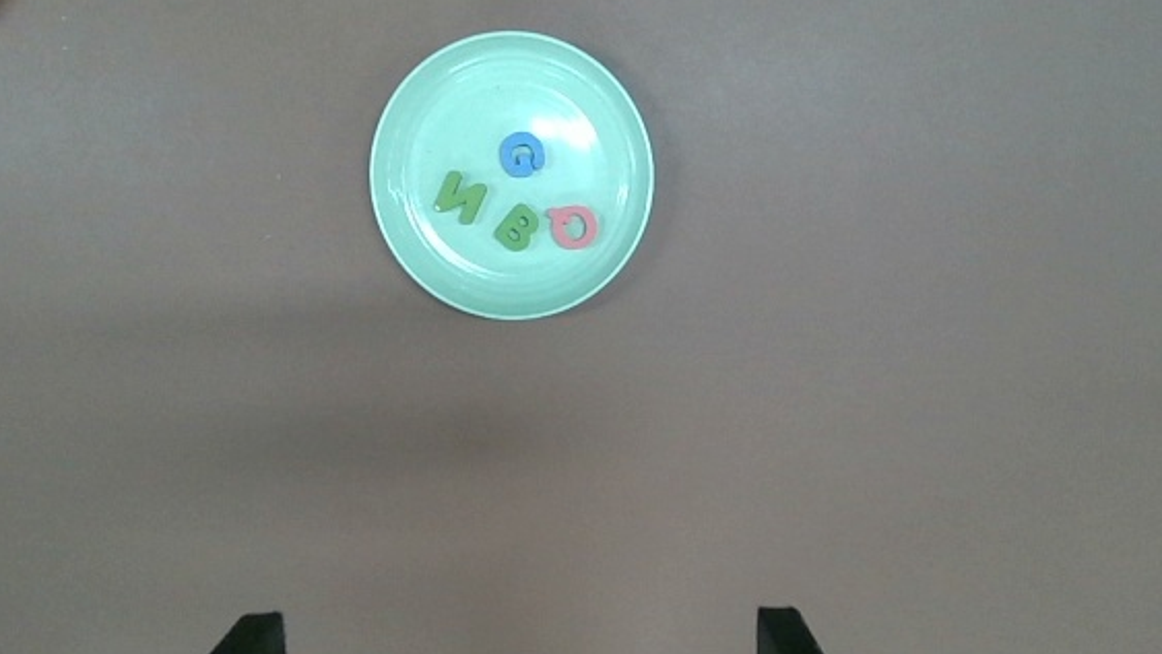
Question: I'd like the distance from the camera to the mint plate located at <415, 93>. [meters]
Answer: 0.554 meters

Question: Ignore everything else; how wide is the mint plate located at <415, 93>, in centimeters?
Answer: 19.8 centimeters

